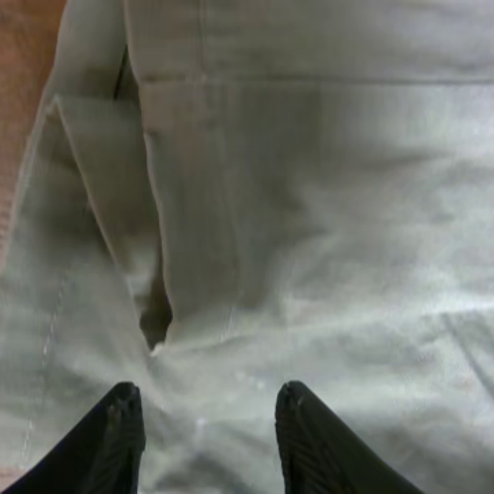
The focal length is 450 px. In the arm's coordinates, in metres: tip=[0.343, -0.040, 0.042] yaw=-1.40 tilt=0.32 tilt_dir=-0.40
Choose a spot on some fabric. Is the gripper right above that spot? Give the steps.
Fabric: pixel (339, 173)
Where the gripper would land: (183, 333)
Error right in the picture ≈ 0.049 m
Error up in the picture ≈ 0.048 m
Picture right, in the arm's axes = (cos(yaw), sin(yaw)) = (cos(-1.40), sin(-1.40)) = (0.170, -0.985)
Picture up, in the arm's axes = (-sin(yaw), cos(yaw)) = (0.985, 0.170)
Move = error right × picture right + error up × picture up = 0.049 × (0.170, -0.985) + 0.048 × (0.985, 0.170) = (0.056, -0.040) m
New position = tip + move = (0.343, -0.040) + (0.056, -0.040) = (0.399, -0.080) m
Distance to move = √(0.056² + (-0.040)²) = 0.069 m
Lined up (within 0.02 m)? 0.069 ≥ 0.02, so no
